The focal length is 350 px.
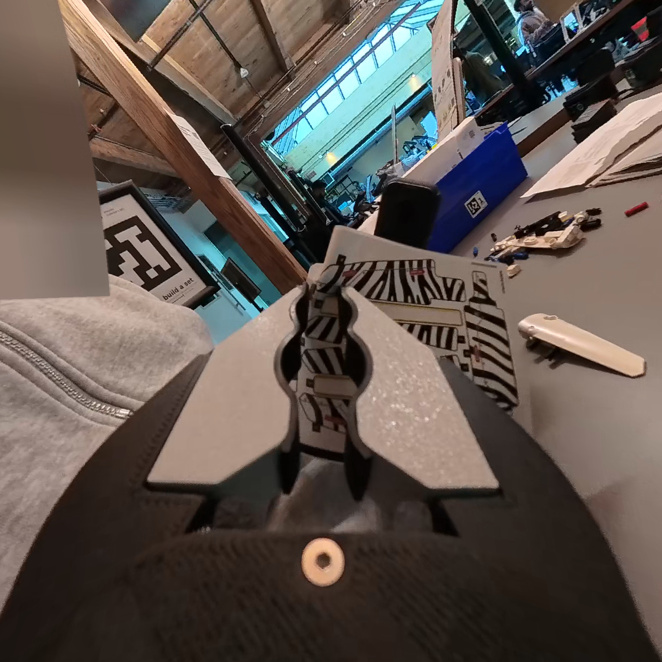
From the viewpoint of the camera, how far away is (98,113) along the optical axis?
3.455m

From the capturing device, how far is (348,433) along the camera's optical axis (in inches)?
2.95

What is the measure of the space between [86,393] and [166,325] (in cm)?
10.9

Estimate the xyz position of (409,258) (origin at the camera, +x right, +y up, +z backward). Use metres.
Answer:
(0.031, 0.030, -0.141)

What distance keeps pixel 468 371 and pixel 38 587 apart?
146 mm

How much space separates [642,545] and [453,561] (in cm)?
13.0

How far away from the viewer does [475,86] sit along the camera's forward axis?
3336 millimetres

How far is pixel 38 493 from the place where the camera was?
0.129 metres

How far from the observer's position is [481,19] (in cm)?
138.6

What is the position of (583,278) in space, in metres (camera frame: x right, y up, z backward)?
(0.198, 0.042, -0.279)

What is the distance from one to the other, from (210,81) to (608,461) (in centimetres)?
598.3

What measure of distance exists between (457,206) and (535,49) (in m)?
3.758

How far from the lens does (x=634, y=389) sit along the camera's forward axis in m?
0.179

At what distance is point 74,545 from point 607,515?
179mm

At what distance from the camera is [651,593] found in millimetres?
120

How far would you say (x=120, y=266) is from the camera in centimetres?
71.6

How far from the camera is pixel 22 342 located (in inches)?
6.77

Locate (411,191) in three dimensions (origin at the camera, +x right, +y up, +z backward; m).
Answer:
(0.062, 0.109, -0.269)
